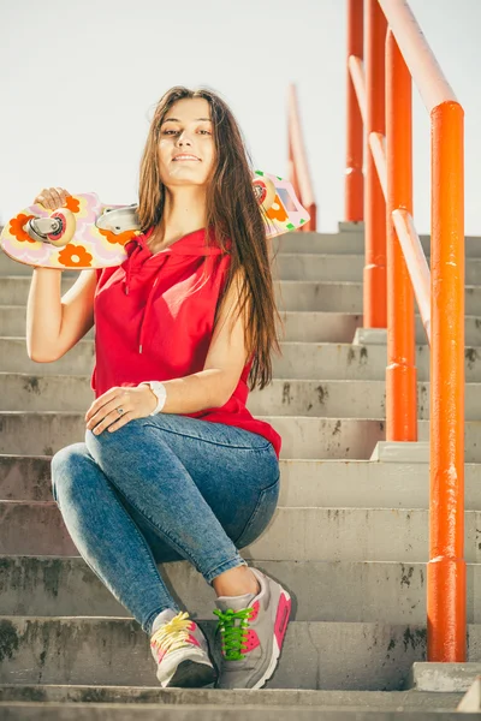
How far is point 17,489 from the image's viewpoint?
4293mm

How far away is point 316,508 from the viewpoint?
401 centimetres

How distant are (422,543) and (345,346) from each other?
4.38ft

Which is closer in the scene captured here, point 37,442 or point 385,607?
point 385,607

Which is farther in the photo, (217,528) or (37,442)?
(37,442)

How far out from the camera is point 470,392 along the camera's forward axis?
4942 mm

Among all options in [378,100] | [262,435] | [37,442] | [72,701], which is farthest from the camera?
[378,100]

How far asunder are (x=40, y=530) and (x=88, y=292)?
0.51 m

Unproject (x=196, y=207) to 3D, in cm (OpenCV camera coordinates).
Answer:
(-9, -32, 402)

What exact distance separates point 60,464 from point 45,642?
34 cm

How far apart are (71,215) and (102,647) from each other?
0.98 m

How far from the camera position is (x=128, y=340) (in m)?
3.76

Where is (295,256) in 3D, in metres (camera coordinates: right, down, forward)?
(0.18, -0.34, 6.27)

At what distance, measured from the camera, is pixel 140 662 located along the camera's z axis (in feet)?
11.3

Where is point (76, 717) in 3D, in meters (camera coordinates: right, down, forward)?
(-0.20, 0.44, 2.34)

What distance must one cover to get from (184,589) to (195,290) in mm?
582

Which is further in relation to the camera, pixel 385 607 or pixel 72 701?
pixel 385 607

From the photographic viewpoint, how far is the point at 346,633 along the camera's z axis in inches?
138

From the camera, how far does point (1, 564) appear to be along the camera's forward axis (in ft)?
12.5

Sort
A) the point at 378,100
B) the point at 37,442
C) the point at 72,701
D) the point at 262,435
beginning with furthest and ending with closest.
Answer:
the point at 378,100, the point at 37,442, the point at 262,435, the point at 72,701

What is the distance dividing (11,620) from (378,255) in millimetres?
2249

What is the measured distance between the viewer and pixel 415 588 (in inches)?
148

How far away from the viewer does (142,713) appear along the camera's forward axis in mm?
2400
